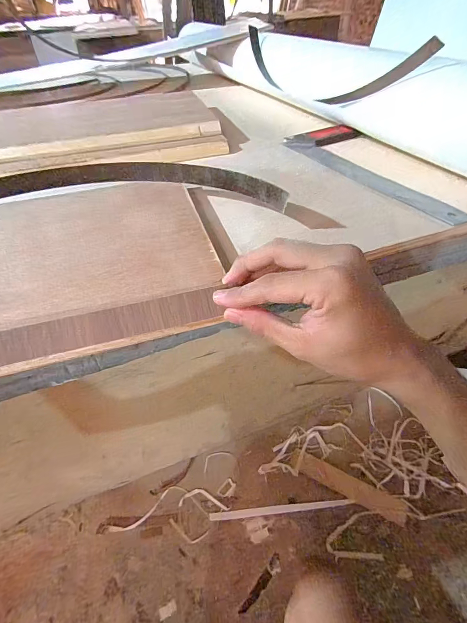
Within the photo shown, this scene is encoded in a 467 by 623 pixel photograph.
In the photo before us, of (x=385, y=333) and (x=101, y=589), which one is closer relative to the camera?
(x=385, y=333)

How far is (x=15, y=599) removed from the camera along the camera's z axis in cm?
78.3

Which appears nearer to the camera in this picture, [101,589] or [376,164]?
[376,164]

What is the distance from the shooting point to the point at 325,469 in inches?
37.62

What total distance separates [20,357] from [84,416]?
51.0cm

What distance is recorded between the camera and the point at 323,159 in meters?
0.463

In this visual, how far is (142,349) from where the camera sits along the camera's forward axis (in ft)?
0.955

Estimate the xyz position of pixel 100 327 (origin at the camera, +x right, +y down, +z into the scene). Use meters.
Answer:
(-0.092, 0.011, 0.226)

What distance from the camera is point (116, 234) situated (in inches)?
12.44

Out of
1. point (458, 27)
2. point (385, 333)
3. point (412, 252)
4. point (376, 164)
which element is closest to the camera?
point (385, 333)

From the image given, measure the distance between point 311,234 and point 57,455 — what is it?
2.277 ft

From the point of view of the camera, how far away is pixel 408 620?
719mm

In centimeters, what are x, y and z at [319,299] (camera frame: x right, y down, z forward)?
(5.1, -0.7, 19.3)

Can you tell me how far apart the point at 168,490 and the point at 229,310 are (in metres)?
0.873

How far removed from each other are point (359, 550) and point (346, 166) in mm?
880

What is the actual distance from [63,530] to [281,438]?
643mm

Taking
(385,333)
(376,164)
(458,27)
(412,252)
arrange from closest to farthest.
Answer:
(385,333) → (412,252) → (376,164) → (458,27)

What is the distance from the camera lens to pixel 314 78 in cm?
64.5

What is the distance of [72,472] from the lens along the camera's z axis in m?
0.726

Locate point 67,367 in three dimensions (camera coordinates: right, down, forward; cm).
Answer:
(-14.0, 4.7, 27.5)

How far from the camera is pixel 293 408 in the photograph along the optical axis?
1.029 metres

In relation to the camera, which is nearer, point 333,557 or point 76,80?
point 333,557

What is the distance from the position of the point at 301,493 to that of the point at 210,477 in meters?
0.261
